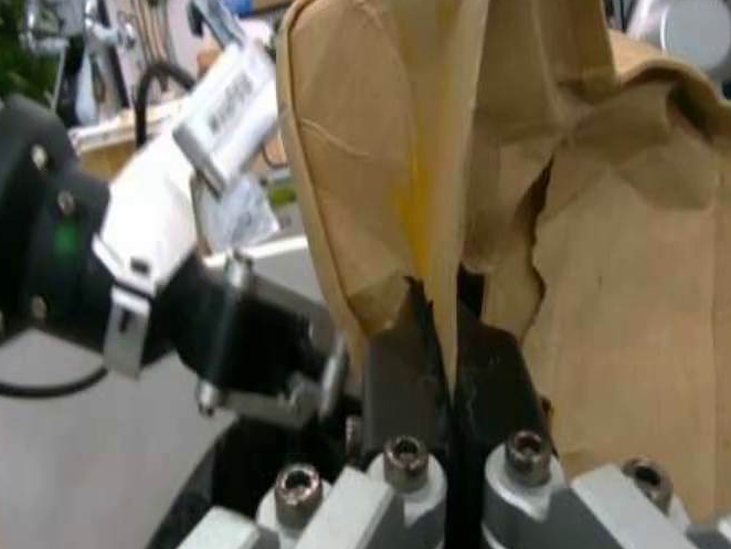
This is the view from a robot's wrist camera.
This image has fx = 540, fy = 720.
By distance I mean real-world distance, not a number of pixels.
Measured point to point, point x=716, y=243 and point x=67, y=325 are 232 millimetres apart.
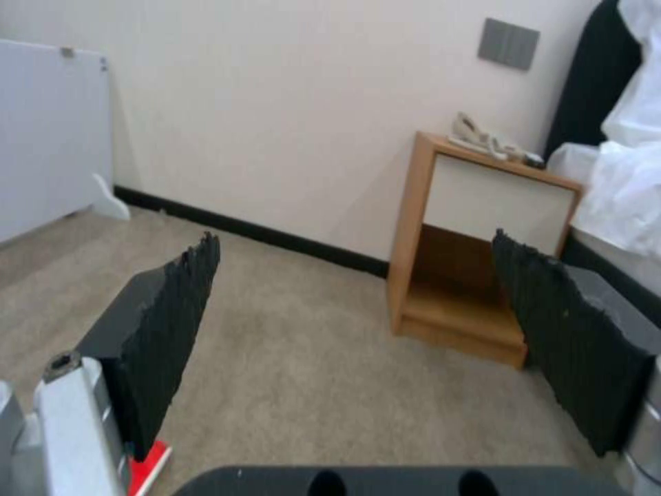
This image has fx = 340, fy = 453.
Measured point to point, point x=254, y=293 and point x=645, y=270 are 952 millimetres apart.
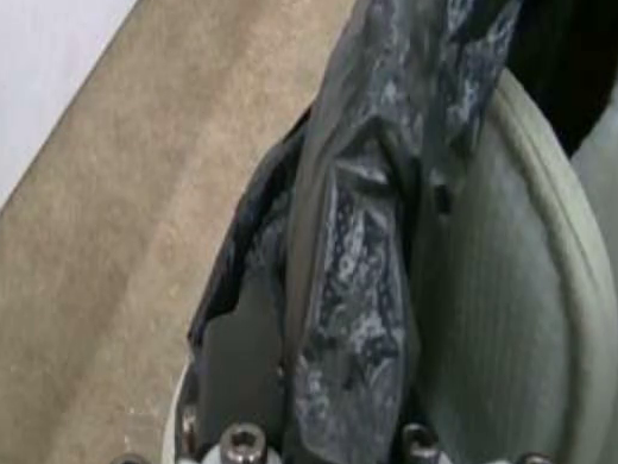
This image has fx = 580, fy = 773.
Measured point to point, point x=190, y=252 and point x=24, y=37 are 222 millimetres apart.
